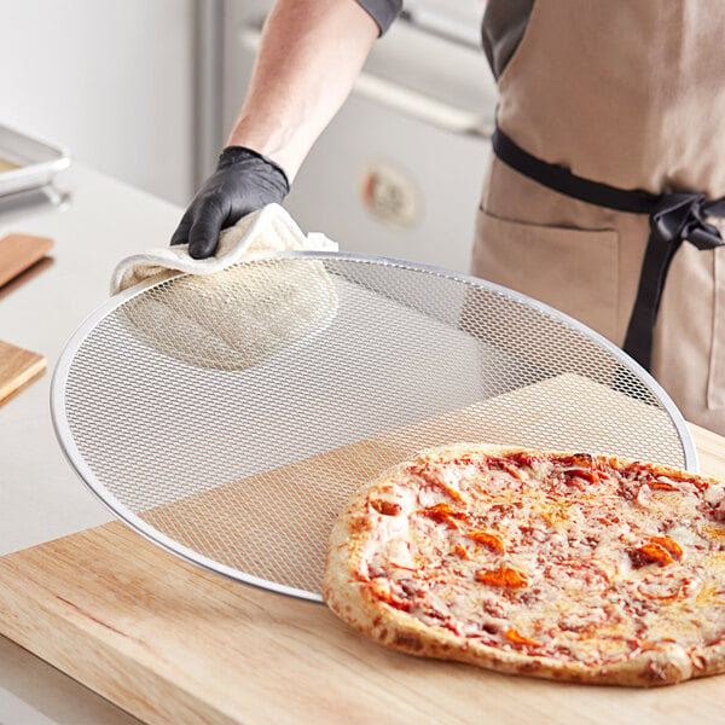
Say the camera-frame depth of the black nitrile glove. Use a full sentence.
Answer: The black nitrile glove appears at a camera distance of 142 cm.
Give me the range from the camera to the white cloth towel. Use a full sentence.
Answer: Looking through the camera, the white cloth towel is about 138 cm away.
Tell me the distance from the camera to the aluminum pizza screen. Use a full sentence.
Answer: Measured from the camera, the aluminum pizza screen is 128 cm away.
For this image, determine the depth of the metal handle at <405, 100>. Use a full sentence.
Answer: The distance between the lens and the metal handle at <405, 100> is 255 cm.
